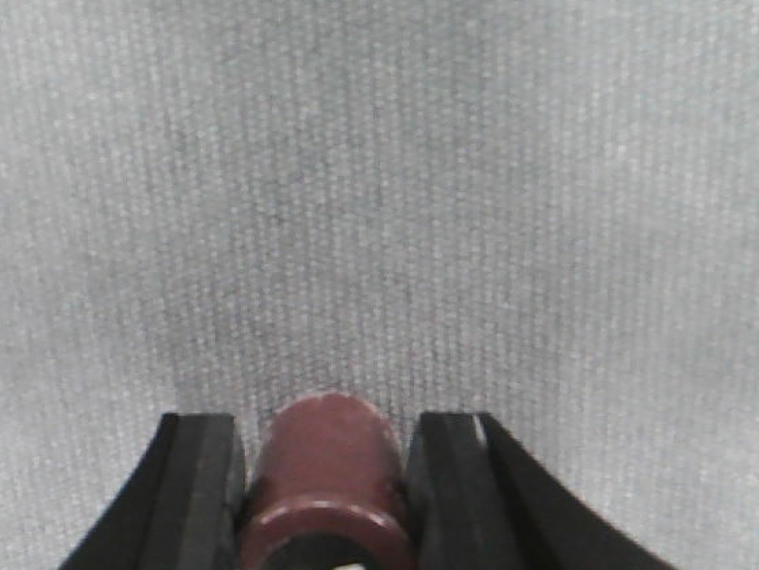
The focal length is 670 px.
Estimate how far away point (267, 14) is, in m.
0.116
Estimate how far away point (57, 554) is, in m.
0.145
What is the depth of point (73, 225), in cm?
12.7
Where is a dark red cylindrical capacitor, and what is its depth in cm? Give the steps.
Pixel: (324, 521)
Opposite edges: (246, 511), (406, 511)
Apparent span = 406 - 246 = 160 px
True span ~ 2.3 cm
Distance = focal length * true span / apparent span = 670 * 2.3 / 160 = 9.6 cm
